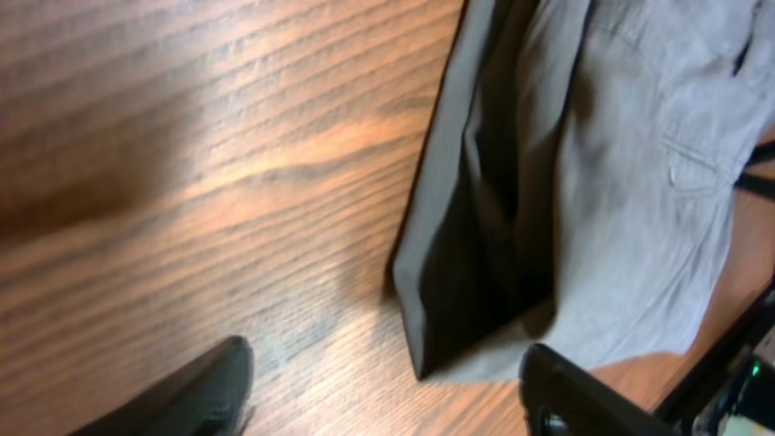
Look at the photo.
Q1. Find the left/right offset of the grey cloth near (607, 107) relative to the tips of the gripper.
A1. 8 centimeters right

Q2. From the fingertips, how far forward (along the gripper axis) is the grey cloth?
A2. 8 centimeters

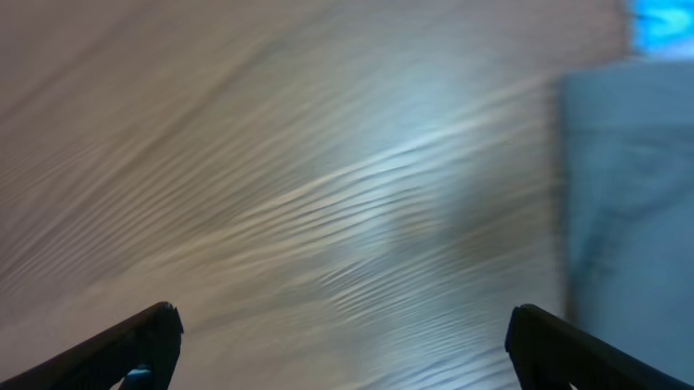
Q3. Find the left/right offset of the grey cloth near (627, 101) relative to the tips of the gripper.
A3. 17 centimeters right

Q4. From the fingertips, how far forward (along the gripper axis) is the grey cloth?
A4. 14 centimeters

